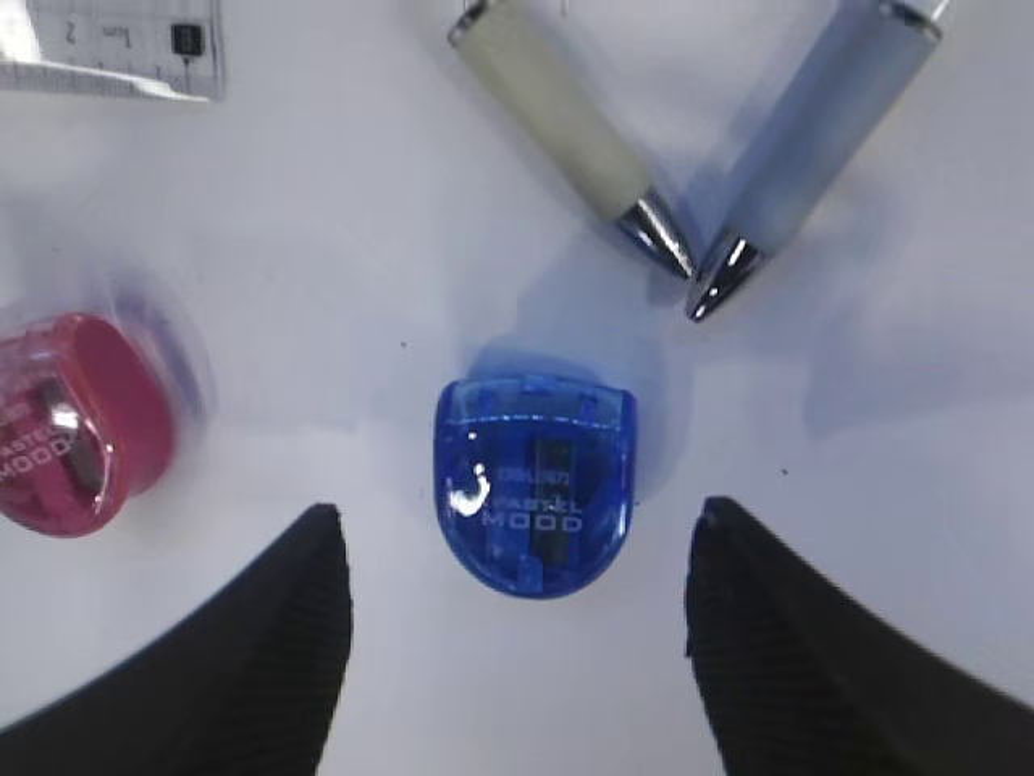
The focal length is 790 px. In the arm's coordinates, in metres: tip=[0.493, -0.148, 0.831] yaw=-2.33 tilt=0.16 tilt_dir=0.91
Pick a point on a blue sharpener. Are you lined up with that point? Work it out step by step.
Blue sharpener: pixel (535, 484)
Spot straight below the gripper: (528, 455)
Offset right in the image ≈ 0.001 m
Offset up in the image ≈ -0.004 m
Image right, in the arm's axes = (cos(yaw), sin(yaw)) = (cos(-2.33), sin(-2.33)) = (-0.688, -0.725)
Image up, in the arm's axes = (-sin(yaw), cos(yaw)) = (0.725, -0.688)
Move = offset right · image right + offset up · image up = 0.001 · (-0.688, -0.725) + (-0.004) · (0.725, -0.688) = (-0.004, 0.002) m
Target = tip + move = (0.493, -0.148) + (-0.004, 0.002) = (0.489, -0.146) m
Distance to move = √((-0.004)² + 0.002²) = 0.004 m
Lined up (within 0.02 m)? 0.004 < 0.02, so yes
